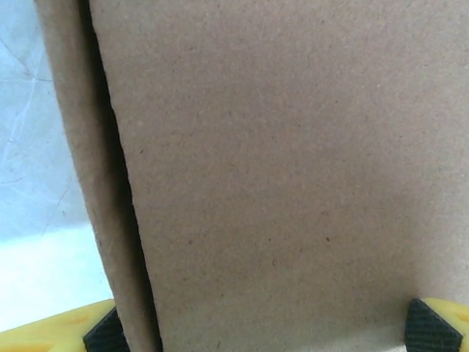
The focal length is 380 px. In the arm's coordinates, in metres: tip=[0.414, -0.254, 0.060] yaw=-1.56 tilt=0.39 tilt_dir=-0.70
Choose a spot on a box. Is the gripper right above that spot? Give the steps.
Box: at (331, 135)
Going straight down, the gripper lands at: (270, 319)
Offset right in the picture: about 0.011 m
Offset up in the picture: about 0.045 m
Picture right, in the arm's axes = (cos(yaw), sin(yaw)) = (cos(-1.56), sin(-1.56)) = (0.011, -1.000)
Picture up, in the arm's axes = (-sin(yaw), cos(yaw)) = (1.000, 0.011)
Move = offset right * picture right + offset up * picture up = 0.011 * (0.011, -1.000) + 0.045 * (1.000, 0.011) = (0.045, -0.011) m
Target = tip + move = (0.414, -0.254) + (0.045, -0.011) = (0.459, -0.265) m
Length of the move = sqrt(0.045^2 + (-0.011)^2) = 0.046 m
Lined up (within 0.02 m)? 0.046 >= 0.02, so no
